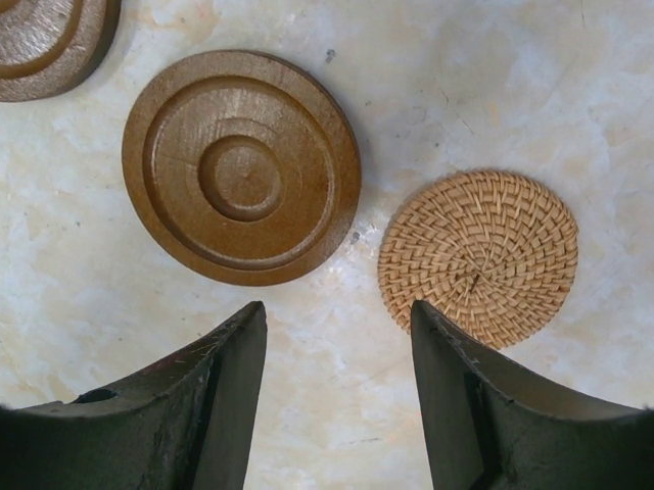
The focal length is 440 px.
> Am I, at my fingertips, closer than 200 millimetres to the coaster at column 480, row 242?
yep
